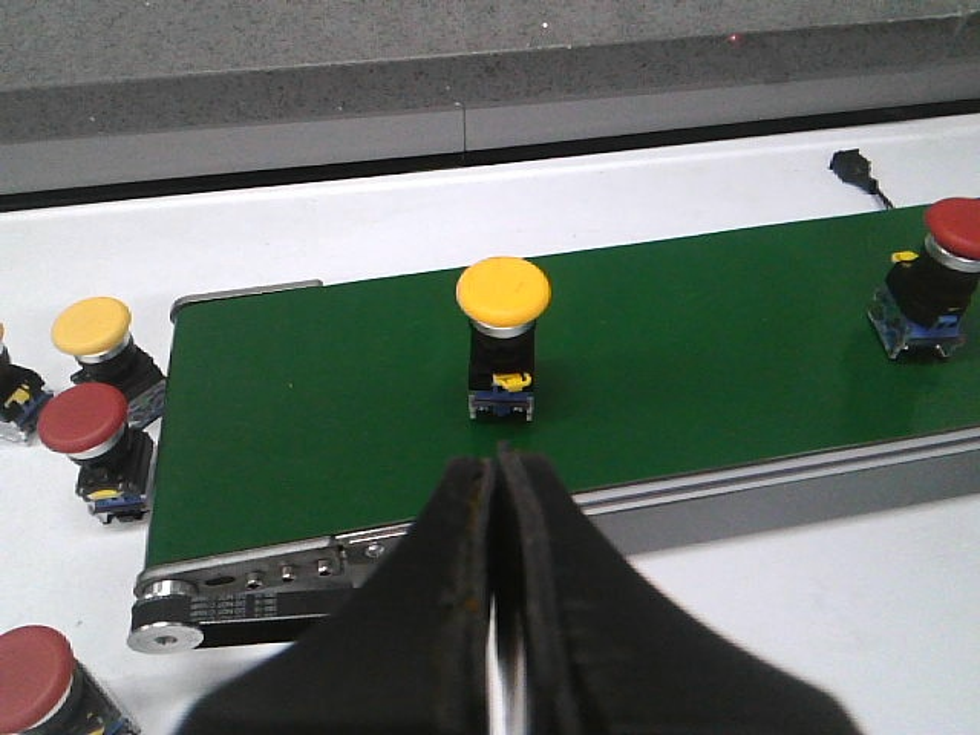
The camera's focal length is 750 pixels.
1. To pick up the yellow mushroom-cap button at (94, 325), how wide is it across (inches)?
1.4
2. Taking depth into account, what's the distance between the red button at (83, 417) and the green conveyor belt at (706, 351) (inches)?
11.7
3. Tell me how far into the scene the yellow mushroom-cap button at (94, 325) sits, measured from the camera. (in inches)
15.1
